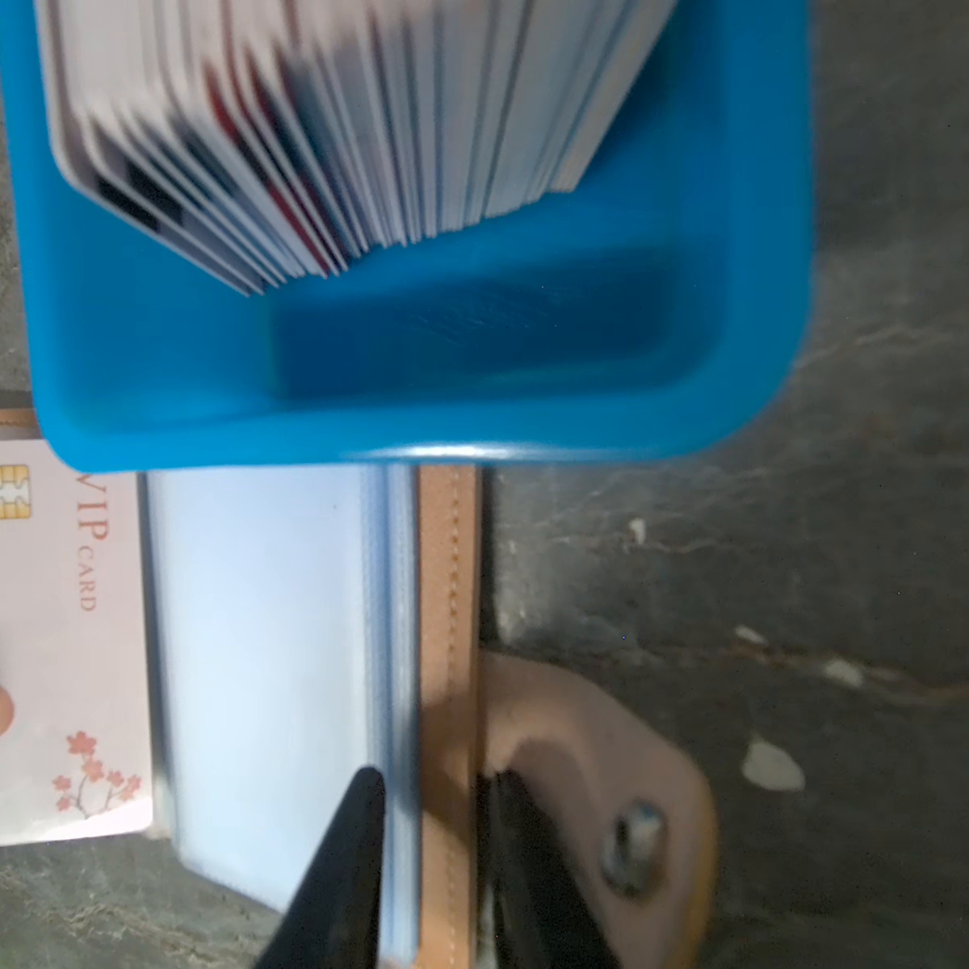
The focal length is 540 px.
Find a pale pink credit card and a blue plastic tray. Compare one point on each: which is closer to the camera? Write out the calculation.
Pale pink credit card: at (11, 550), depth ~ 12.2 cm
Blue plastic tray: at (593, 328), depth ~ 8.4 cm
Comparison: 8.4 < 12.2
Closer: blue plastic tray
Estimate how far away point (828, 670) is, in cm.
7.6
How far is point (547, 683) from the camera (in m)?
0.092
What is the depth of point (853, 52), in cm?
6.8
